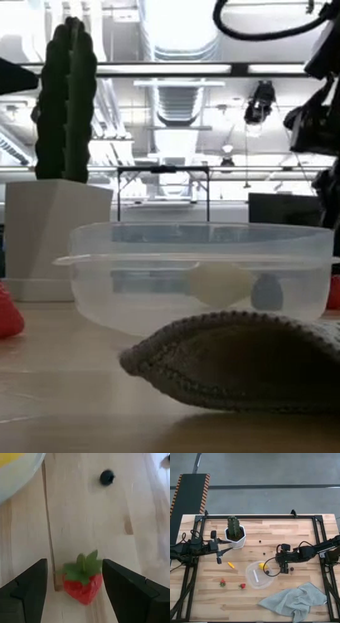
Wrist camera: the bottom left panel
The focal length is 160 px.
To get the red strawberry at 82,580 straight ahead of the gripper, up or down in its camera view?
down

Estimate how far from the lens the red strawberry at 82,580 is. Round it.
5 inches

